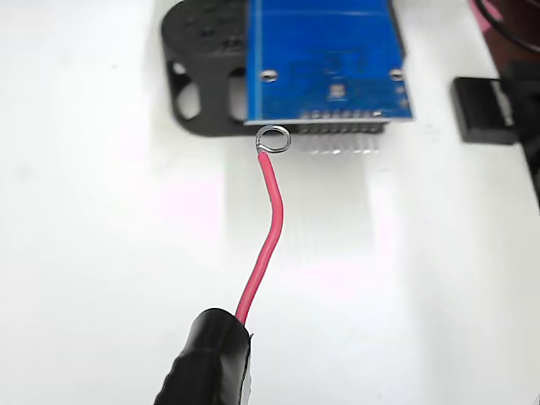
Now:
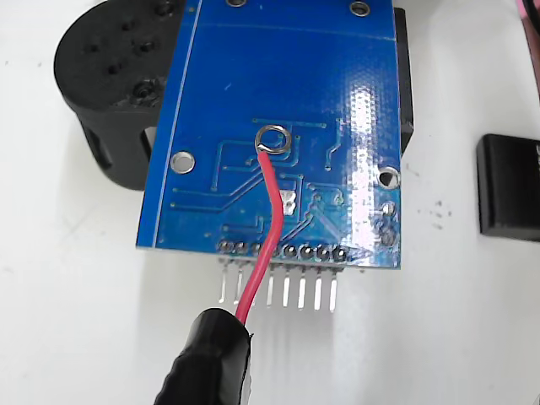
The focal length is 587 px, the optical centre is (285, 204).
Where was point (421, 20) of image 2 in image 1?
[398, 16]
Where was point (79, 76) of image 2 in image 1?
[183, 38]
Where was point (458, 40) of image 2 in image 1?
[427, 26]
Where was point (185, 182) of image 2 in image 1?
[273, 86]
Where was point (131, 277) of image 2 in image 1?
[218, 187]
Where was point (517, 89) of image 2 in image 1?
[473, 53]
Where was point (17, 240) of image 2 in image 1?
[119, 175]
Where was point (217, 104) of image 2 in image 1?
[284, 45]
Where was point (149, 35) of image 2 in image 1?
[228, 14]
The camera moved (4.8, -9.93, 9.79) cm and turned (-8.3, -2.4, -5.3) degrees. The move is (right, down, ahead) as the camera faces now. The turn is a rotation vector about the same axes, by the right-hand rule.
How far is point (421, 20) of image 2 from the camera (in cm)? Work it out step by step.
In image 1: (398, 16)
Lens distortion: too large to triangulate
Depth ≈ 32.2 cm
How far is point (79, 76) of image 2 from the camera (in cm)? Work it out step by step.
In image 1: (183, 38)
Lens distortion: too large to triangulate
Depth ≈ 22.0 cm
